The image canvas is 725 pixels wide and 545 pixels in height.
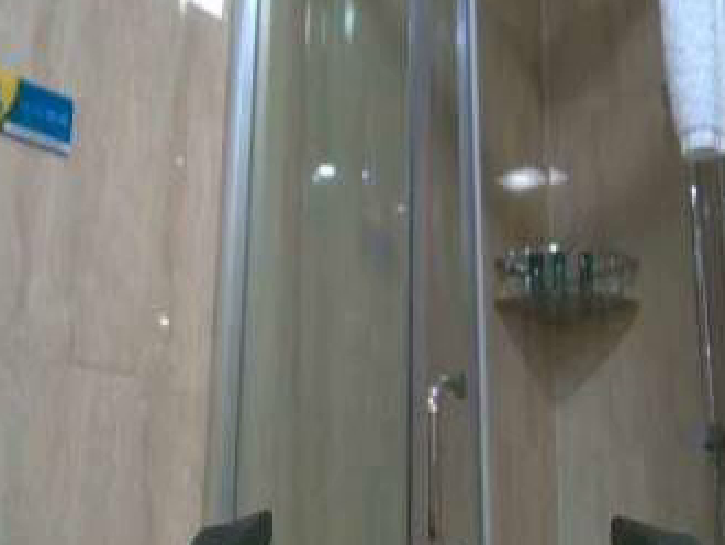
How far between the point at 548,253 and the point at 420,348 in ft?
2.646

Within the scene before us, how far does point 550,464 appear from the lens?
1.496 metres

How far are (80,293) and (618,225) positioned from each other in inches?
42.20

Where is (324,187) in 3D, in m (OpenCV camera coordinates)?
(-0.053, -0.097, 1.103)

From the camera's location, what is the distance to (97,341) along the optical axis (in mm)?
932

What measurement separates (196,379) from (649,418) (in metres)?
0.884

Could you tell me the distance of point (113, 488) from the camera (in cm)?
91.3

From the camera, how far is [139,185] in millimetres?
1002

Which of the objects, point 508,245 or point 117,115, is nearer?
point 117,115

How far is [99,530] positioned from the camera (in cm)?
89.2

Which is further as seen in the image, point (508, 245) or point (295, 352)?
point (508, 245)

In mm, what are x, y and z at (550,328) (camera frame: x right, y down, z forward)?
(420, 92, 1557)

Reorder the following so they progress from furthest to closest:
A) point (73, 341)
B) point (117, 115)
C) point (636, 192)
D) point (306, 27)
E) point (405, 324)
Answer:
point (636, 192) → point (306, 27) → point (117, 115) → point (73, 341) → point (405, 324)

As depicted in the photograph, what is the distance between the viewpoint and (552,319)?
154.3 centimetres

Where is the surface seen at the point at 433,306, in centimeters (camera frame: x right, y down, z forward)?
(8.1, 2.8, 77.8)

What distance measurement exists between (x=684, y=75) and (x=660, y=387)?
30.56 inches

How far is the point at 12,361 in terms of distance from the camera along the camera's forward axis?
34.05 inches

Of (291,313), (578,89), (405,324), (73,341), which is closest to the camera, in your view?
(405,324)

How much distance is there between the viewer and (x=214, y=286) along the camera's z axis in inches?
41.26

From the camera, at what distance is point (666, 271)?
1398 mm

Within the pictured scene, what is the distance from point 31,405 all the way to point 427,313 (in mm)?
477

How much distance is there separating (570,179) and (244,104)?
824 millimetres
